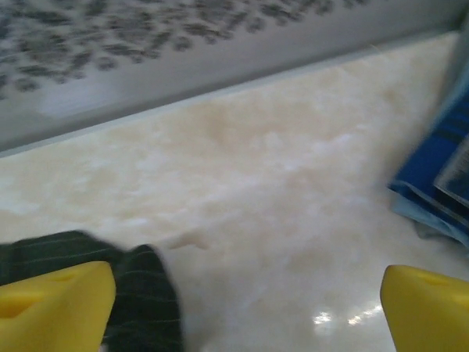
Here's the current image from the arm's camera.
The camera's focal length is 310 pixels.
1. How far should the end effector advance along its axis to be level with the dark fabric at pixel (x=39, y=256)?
About 9 cm
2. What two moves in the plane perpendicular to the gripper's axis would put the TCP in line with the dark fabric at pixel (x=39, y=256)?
Left by 15 cm; down by 8 cm
